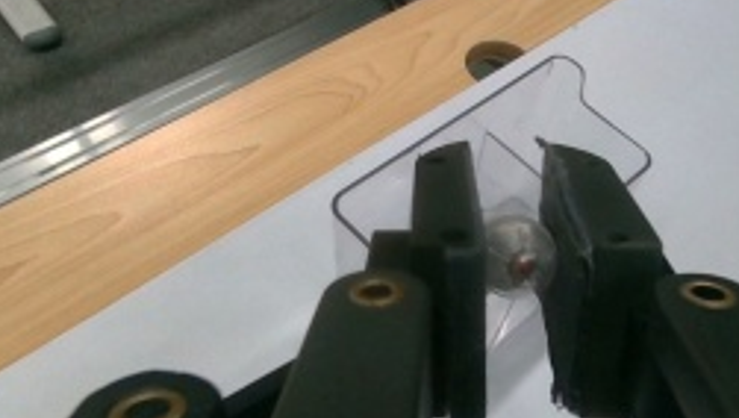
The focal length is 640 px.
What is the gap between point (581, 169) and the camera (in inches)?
4.22

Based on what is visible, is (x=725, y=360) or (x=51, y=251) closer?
(x=725, y=360)

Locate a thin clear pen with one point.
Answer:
(519,263)

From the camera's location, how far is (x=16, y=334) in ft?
1.058

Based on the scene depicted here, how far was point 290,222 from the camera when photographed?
0.338 m

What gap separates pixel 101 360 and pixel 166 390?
0.816 feet

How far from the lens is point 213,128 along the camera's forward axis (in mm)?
400

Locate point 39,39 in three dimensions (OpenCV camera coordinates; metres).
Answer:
(-0.595, -0.306, 1.291)

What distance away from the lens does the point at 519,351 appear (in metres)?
0.296

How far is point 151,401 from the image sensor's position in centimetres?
6.8

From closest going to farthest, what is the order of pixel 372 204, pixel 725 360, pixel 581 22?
pixel 725 360
pixel 372 204
pixel 581 22

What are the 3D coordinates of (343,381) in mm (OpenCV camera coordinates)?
(-3, 18, 66)

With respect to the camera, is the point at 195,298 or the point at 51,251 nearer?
the point at 195,298

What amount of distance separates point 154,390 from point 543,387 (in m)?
0.249

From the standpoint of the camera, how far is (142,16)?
139.3cm

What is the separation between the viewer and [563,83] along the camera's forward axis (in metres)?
0.272

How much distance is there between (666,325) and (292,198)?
0.940 feet

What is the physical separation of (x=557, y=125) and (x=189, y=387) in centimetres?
24.5
